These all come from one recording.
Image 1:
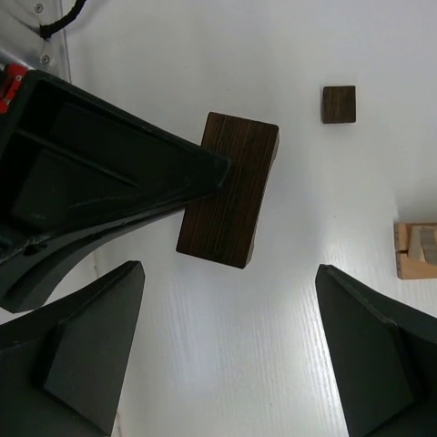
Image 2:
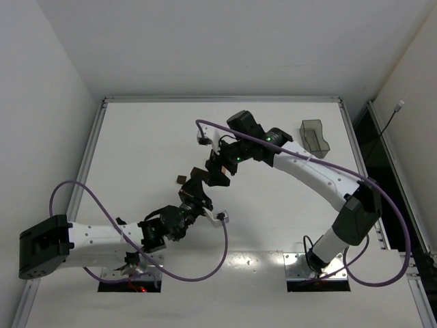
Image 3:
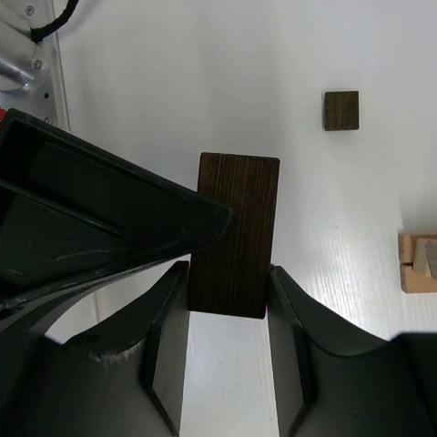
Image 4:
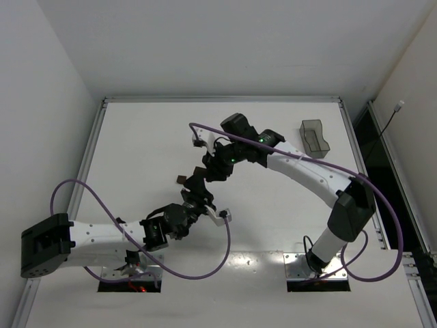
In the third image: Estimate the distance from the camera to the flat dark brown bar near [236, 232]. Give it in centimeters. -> approx. 13.2 cm
